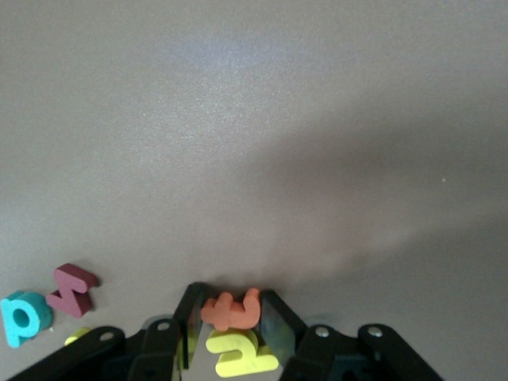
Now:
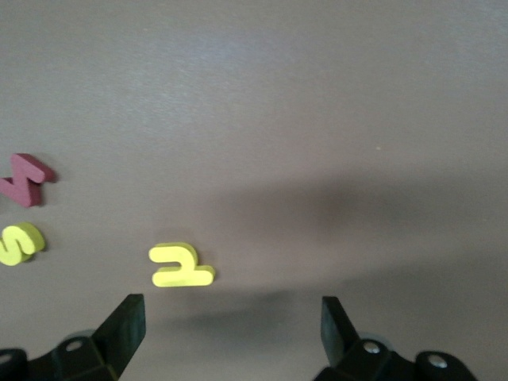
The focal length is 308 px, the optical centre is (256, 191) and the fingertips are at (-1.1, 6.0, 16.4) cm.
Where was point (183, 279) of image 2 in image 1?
[246, 366]
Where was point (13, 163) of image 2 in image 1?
[56, 277]
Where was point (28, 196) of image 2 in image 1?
[77, 307]
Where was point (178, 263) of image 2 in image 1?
[239, 351]
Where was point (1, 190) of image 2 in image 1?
[53, 305]
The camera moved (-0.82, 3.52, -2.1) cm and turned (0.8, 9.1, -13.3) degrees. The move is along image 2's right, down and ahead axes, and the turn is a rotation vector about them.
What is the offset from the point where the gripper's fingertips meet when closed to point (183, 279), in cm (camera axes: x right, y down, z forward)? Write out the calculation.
Match in image 1: (246, 366)
Lens distortion: small
Corrected for the turn = (246, 366) rotated by (-0.8, -9.1, 13.3) degrees = (154, 364)
Shift in y = 364 - 279 = 85 px
Pixels from centre = 364 - 191 = 173 px
Depth = (focal length * move down - pixels from centre * move ahead) / shift = (308 * 3.52 - 173 * (-2.1)) / 85 = (1084.16 - (-363.3)) / 85 = 1447.46 / 85 = 17.0 cm
Right of the camera = (x - centre x) * depth / focal length = (183 - 256) * 17.0 / 308 = -4.0 cm
Down from the camera = (y - centre y) * depth / focal length = (279 - 191) * 17.0 / 308 = 4.9 cm
Offset = (right, down, depth) - fingertips = (-4.0, 4.9, 17.0) - (-1.1, 6.0, 16.4) = (-2.9, -1.1, 0.6) cm
Is that point where the fingertips would close? maybe
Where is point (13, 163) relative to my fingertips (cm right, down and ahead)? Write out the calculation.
Match in image 1: (56, 277)
Lens distortion: small
Corrected for the turn = (56, 277) rotated by (-0.8, -9.1, 13.3) degrees = (-41, 232)
Shift in y = 232 - 163 = 69 px
Pixels from centre = 232 - 191 = 41 px
Depth = (focal length * move down - pixels from centre * move ahead) / shift = (308 * 3.52 - 41 * (-2.1)) / 69 = (1084.16 - (-86.1)) / 69 = 1170.26 / 69 = 17.0 cm
Right of the camera = (x - centre x) * depth / focal length = (13 - 256) * 17.0 / 308 = -13.4 cm
Down from the camera = (y - centre y) * depth / focal length = (163 - 191) * 17.0 / 308 = -1.5 cm
Offset = (right, down, depth) - fingertips = (-13.4, -1.5, 17.0) - (-1.1, 6.0, 16.4) = (-12.3, -7.5, 0.6) cm
Is that point where the fingertips would close? no
